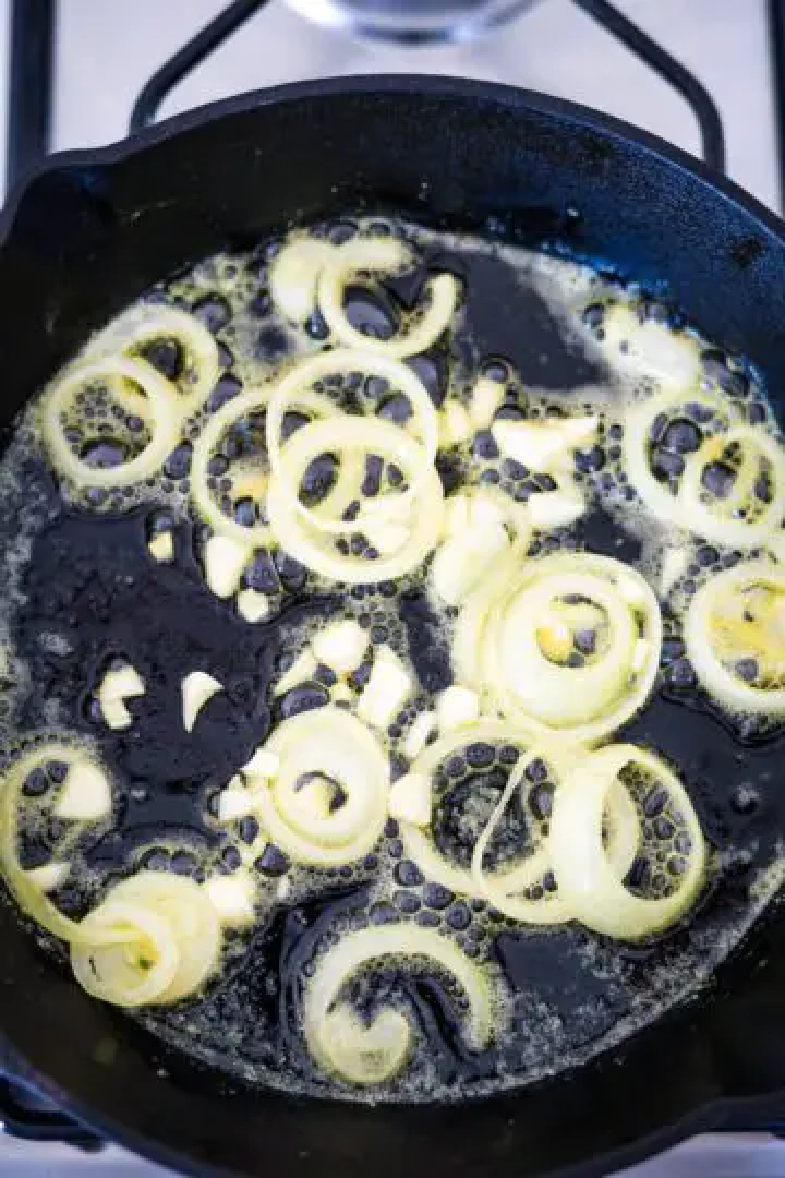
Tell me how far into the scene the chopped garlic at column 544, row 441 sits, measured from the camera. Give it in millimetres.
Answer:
It's 678 mm away.
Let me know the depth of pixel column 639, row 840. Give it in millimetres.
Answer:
Maybe 655 mm.
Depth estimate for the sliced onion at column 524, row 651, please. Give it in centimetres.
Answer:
Depth: 65.6 cm.
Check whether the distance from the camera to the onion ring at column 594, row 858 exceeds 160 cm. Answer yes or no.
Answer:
no
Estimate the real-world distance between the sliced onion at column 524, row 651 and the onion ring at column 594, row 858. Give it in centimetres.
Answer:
approx 6.0 cm
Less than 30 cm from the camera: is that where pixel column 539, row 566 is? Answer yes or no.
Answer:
no
